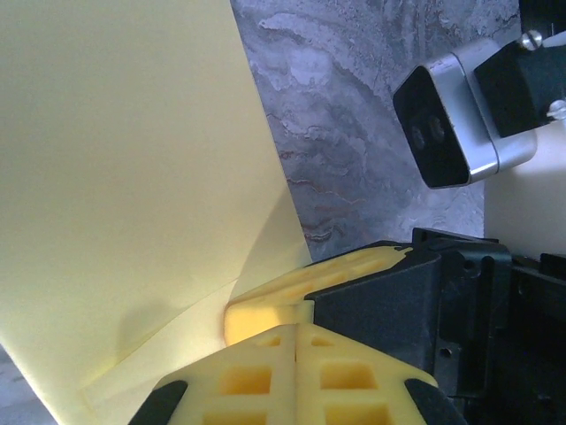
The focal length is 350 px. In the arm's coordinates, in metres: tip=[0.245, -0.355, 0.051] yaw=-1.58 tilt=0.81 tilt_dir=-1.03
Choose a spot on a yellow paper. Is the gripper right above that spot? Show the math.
Yellow paper: at (146, 201)
Spot straight below the gripper: (256, 326)
Gap right in the image ≈ -0.025 m
Gap up in the image ≈ 0.038 m
Image right, in the arm's axes = (cos(yaw), sin(yaw)) = (cos(-1.58), sin(-1.58)) = (-0.009, -1.000)
Image up, in the arm's axes = (-sin(yaw), cos(yaw)) = (1.000, -0.009)
Move = gap right · image right + gap up · image up = -0.025 · (-0.009, -1.000) + 0.038 · (1.000, -0.009) = (0.038, 0.025) m
Target = tip + move = (0.245, -0.355) + (0.038, 0.025) = (0.283, -0.330) m
Distance to move = √(0.038² + 0.025²) = 0.045 m
Lined up (within 0.02 m)? 0.045 ≥ 0.02, so no
